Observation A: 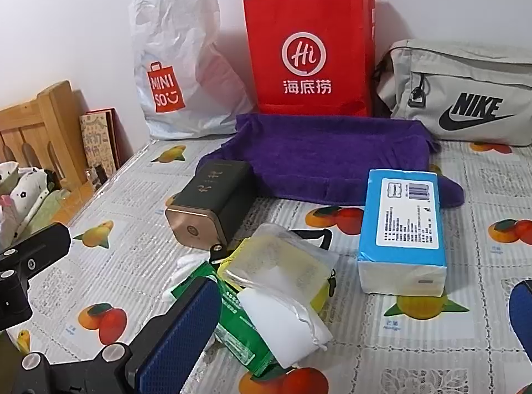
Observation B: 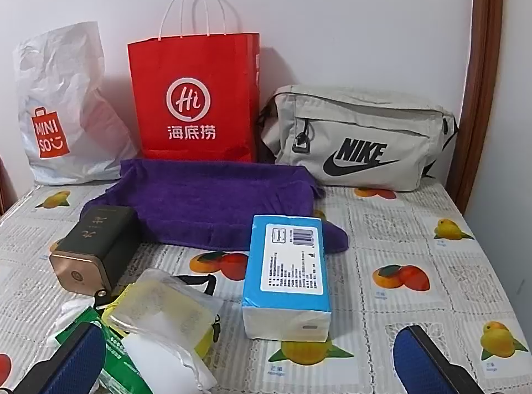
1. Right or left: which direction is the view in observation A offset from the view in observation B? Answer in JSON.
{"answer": "left"}
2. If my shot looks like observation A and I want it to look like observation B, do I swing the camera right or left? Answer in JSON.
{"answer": "right"}
